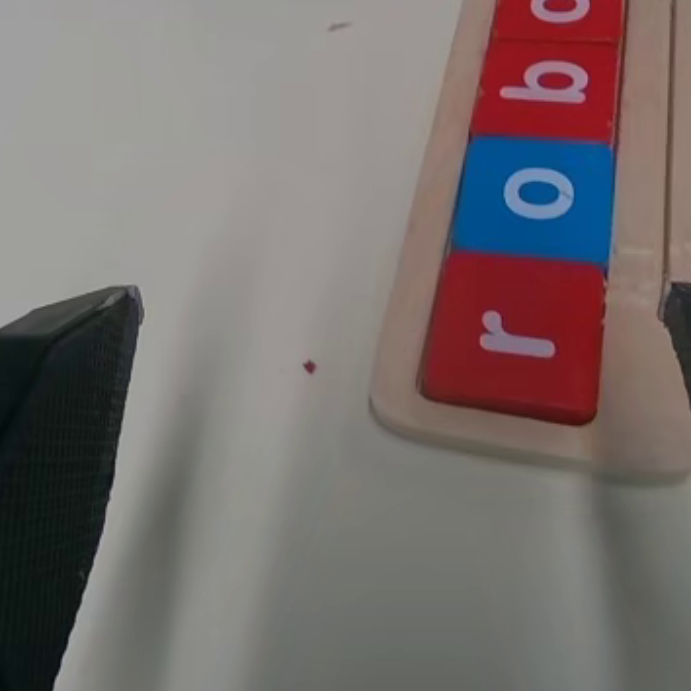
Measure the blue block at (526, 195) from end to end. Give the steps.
Physical span ≈ 2.8 cm
Endpoints: (462, 188), (611, 206)
Span in the image = √((611 − 462)² + (206 − 188)²) = 150 px
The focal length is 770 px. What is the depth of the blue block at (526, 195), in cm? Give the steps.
Depth = focal length × physical span ÷ span in the image = 770 × 2.8 ÷ 150 = 14.4 cm
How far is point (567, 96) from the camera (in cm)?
16.2
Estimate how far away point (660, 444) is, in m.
0.124
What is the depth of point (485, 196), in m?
0.150
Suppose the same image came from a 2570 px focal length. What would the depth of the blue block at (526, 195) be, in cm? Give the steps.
Depth = focal length × physical span ÷ span in the image = 2570 × 2.8 ÷ 150 = 48.0 cm
